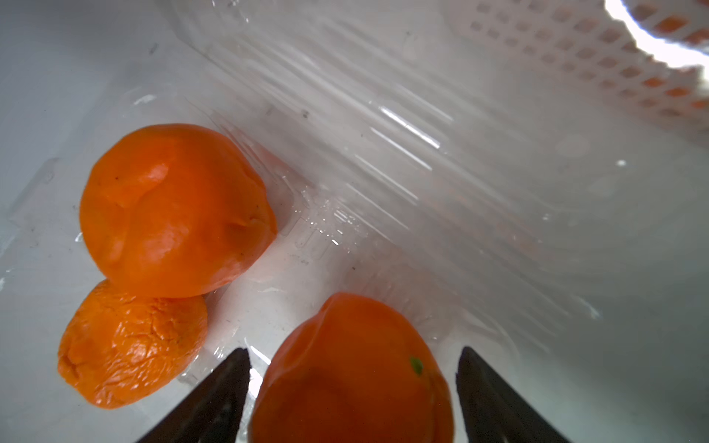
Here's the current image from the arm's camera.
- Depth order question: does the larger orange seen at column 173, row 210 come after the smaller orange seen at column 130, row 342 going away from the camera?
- no
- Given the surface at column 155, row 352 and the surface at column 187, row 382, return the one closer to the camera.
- the surface at column 155, row 352
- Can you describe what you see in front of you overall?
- I see three rounded orange items, which look like fruit, in a pale, see-through plastic container. One of them is at the bottom of the view between my dark gripper fingers, and the other two sit next to each other on the left. Part of something with a grid of small holes shows in the upper right corner.
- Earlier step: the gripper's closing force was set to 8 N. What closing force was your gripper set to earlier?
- It was set to 8 N.
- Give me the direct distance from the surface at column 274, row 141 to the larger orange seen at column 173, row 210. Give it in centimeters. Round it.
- roughly 9 cm
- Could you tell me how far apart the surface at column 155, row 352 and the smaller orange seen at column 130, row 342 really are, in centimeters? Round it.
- roughly 1 cm
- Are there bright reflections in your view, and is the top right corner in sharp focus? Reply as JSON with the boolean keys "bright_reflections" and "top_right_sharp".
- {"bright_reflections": true, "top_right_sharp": false}
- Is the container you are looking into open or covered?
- It is open, with nothing covering the items inside.
